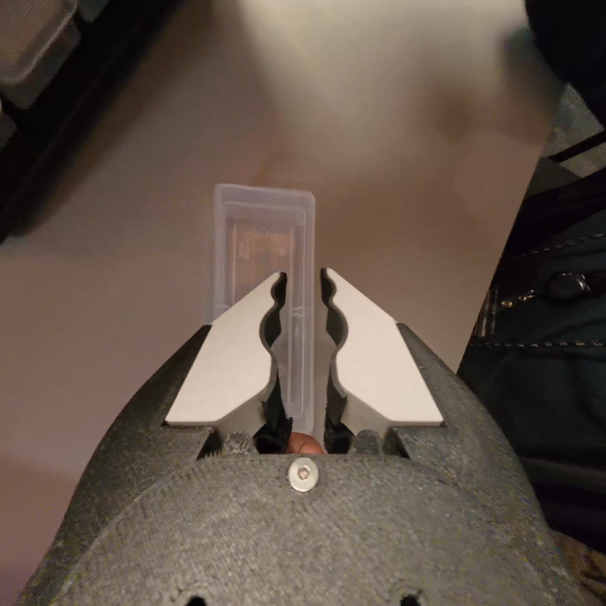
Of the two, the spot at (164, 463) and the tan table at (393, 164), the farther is the tan table at (393, 164).
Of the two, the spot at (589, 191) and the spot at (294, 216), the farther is the spot at (589, 191).
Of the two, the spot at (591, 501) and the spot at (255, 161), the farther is the spot at (591, 501).
